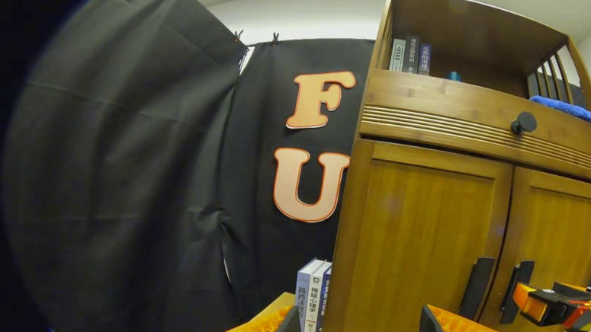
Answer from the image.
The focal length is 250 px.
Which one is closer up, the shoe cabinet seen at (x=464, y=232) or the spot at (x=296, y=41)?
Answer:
shoe cabinet seen at (x=464, y=232)
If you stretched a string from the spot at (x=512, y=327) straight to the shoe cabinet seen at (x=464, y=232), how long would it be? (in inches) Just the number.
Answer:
11.1
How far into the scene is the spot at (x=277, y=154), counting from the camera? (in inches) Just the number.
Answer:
42.1
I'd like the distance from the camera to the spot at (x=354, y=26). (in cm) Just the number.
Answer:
105.8
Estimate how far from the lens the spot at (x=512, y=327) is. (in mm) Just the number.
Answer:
223
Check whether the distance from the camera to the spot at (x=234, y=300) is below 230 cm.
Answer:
Yes.
